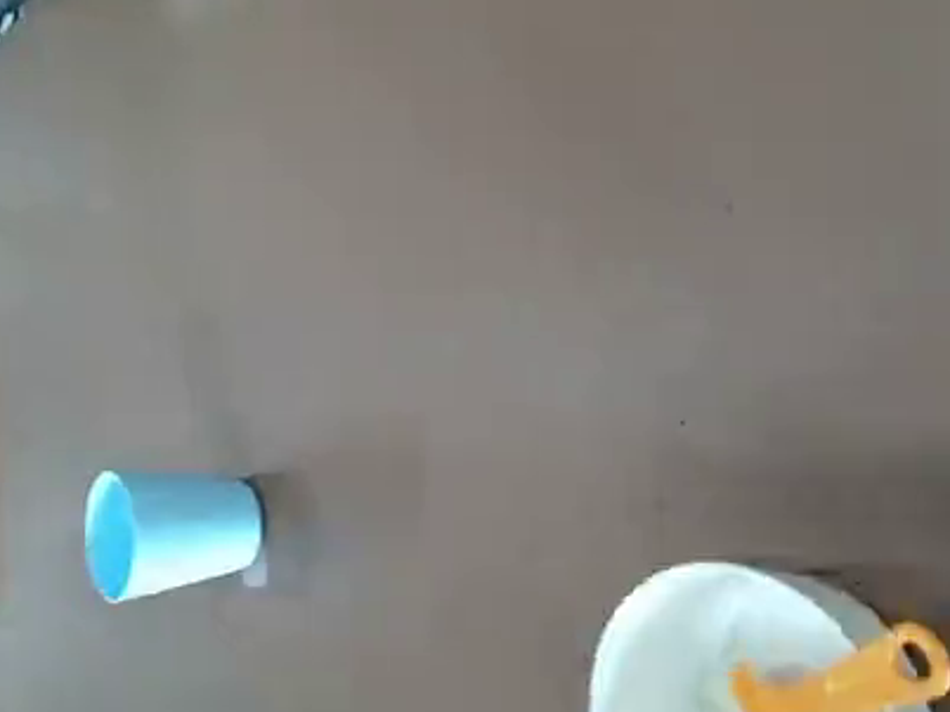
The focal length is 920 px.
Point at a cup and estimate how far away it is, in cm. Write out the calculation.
Position in the image: (159, 531)
Opposite edges: (86, 536), (261, 536)
Apparent span = 261 − 86 = 175 px
Real span ≈ 10.2 cm
Distance = focal length × real span / apparent span = 920 × 10.2 / 175 = 53.6 cm
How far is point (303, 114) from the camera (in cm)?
50.8
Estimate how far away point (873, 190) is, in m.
0.297
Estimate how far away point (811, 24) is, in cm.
30.6
